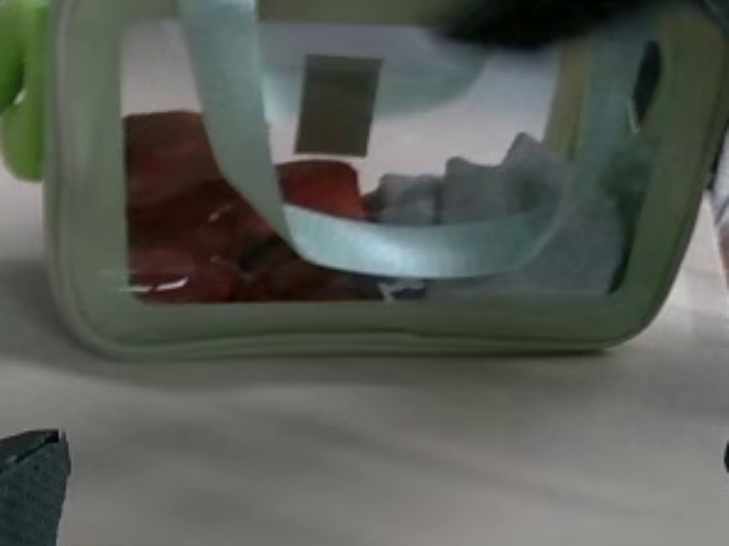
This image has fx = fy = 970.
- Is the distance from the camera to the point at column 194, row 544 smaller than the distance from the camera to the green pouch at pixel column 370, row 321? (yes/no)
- Yes.
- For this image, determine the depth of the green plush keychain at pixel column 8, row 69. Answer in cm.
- About 37 centimetres.
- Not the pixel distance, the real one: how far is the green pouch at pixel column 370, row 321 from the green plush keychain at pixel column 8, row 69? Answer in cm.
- About 17 centimetres.
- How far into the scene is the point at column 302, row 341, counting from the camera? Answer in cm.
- About 39 centimetres.
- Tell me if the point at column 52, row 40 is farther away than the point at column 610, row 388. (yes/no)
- No.
